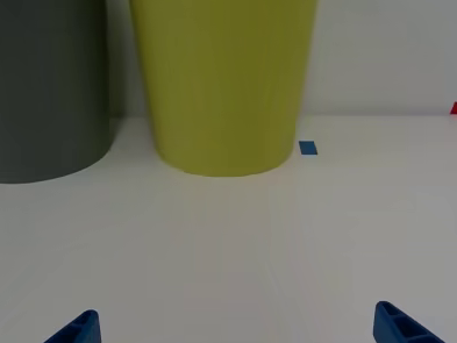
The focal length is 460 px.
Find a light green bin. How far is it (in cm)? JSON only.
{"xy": [221, 47], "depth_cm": 39.1}
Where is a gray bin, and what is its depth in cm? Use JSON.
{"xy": [30, 47], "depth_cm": 38.5}
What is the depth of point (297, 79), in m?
0.45
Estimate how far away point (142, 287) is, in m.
0.32
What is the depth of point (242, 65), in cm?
40.2
